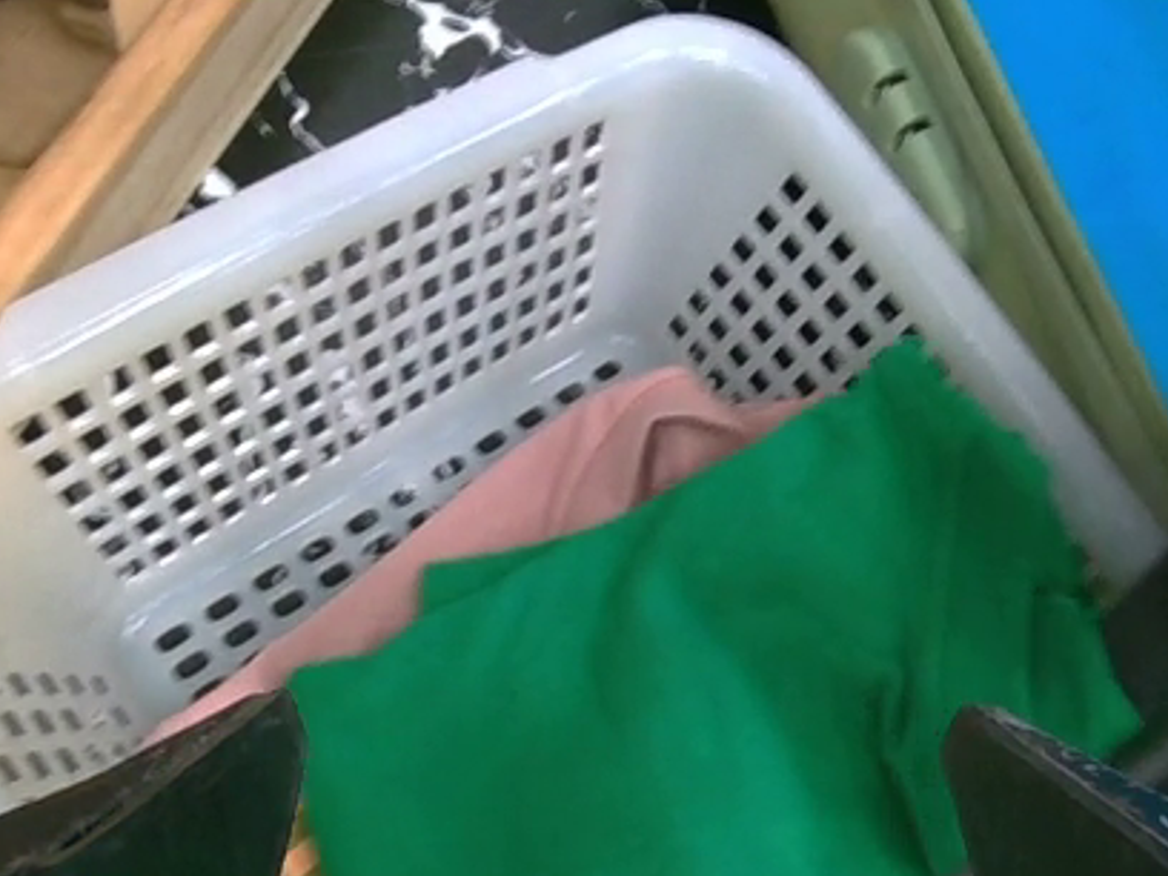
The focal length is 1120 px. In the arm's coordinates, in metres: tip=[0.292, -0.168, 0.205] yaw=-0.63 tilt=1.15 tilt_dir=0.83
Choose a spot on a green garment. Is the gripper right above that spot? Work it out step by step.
Green garment: pixel (631, 811)
Going straight down, the gripper lands at: (509, 800)
Error right in the image ≈ 0.028 m
Error up in the image ≈ -0.002 m
Image right, in the arm's axes = (cos(yaw), sin(yaw)) = (cos(-0.63), sin(-0.63)) = (0.808, -0.589)
Image up, in the arm's axes = (-sin(yaw), cos(yaw)) = (0.589, 0.808)
Move = error right * image right + error up * image up = 0.028 * (0.808, -0.589) + (-0.002) * (0.589, 0.808) = (0.021, -0.018) m
Goal = tip + move = (0.292, -0.168) + (0.021, -0.018) = (0.313, -0.186) m
Distance to move = sqrt(0.021^2 + (-0.018)^2) = 0.028 m
Lined up (within 0.02 m)? 0.028 >= 0.02, so no
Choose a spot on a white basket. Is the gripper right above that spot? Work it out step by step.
White basket: pixel (58, 531)
Going straight down, the gripper lands at: (509, 800)
Error right in the image ≈ -0.110 m
Error up in the image ≈ 0.061 m
Image right, in the arm's axes = (cos(yaw), sin(yaw)) = (cos(-0.63), sin(-0.63)) = (0.808, -0.589)
Image up, in the arm's axes = (-sin(yaw), cos(yaw)) = (0.589, 0.808)
Move = error right * image right + error up * image up = -0.110 * (0.808, -0.589) + 0.061 * (0.589, 0.808) = (-0.053, 0.114) m
Goal = tip + move = (0.292, -0.168) + (-0.053, 0.114) = (0.239, -0.054) m
Distance to move = sqrt((-0.053)^2 + 0.114^2) = 0.126 m
Lined up (within 0.02 m)? 0.126 >= 0.02, so no
